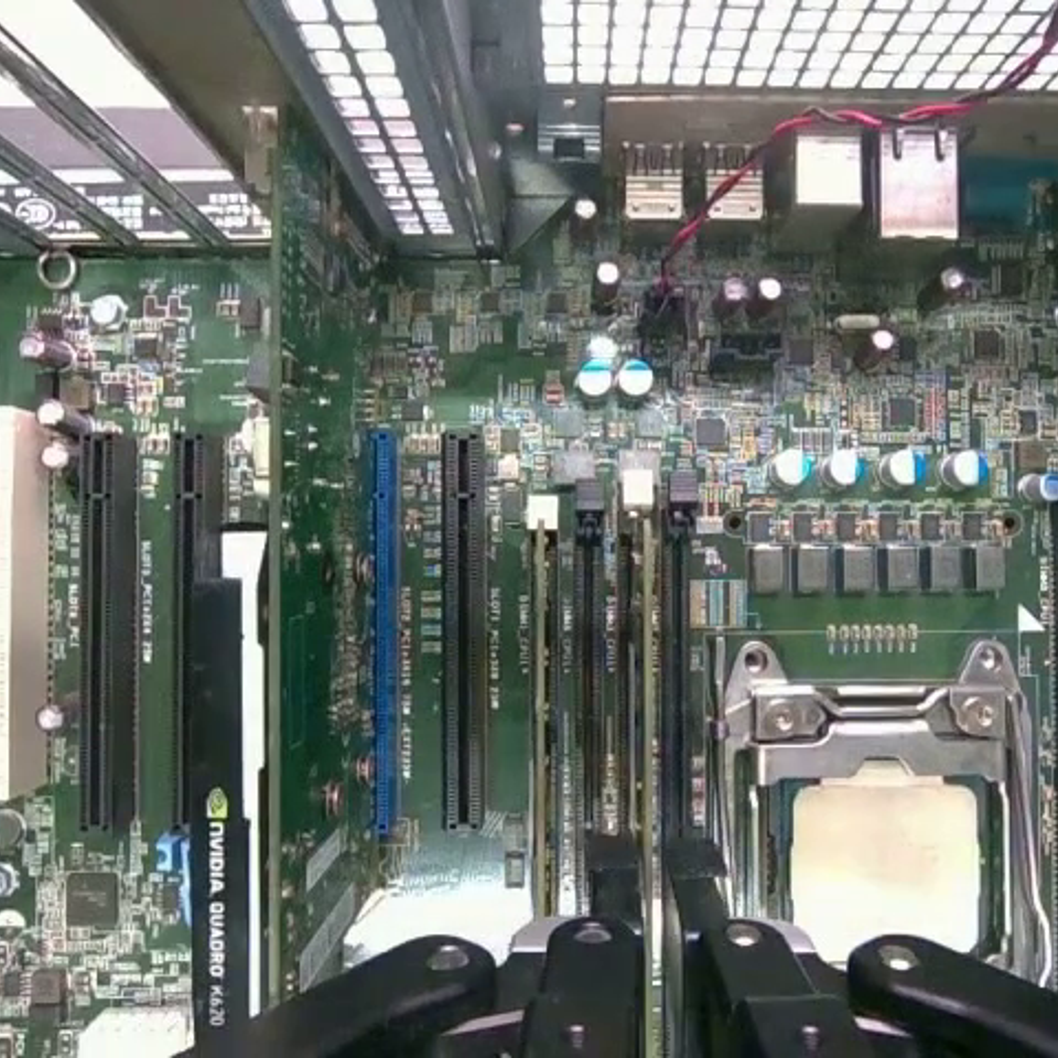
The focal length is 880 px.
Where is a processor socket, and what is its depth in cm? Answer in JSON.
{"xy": [887, 849], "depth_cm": 19.8}
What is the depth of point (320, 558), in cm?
15.3
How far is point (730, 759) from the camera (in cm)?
20.3
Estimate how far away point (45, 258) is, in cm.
20.2
